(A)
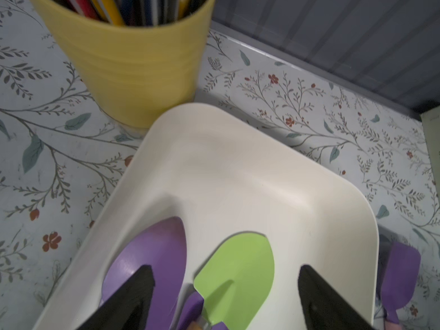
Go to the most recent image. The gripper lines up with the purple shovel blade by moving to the right.
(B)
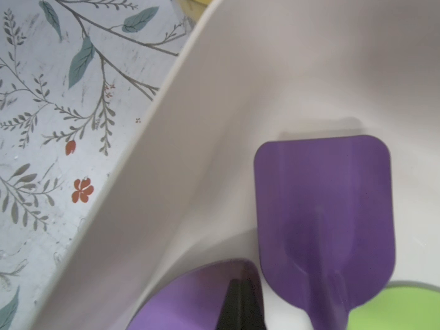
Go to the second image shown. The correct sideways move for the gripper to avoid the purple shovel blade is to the left.
